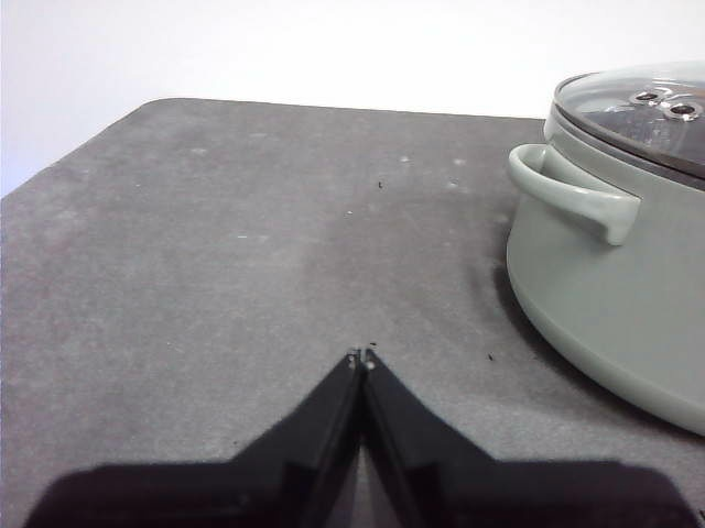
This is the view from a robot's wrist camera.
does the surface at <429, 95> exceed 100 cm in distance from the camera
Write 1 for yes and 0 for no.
0
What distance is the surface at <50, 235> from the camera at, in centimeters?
Maybe 40.8 cm.
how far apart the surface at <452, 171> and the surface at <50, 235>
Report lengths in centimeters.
It comes to 39.3 cm.
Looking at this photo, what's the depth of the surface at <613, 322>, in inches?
10.0 in or so.
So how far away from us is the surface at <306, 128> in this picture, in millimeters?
Depth: 664 mm.
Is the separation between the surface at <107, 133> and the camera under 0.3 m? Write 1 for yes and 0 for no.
0
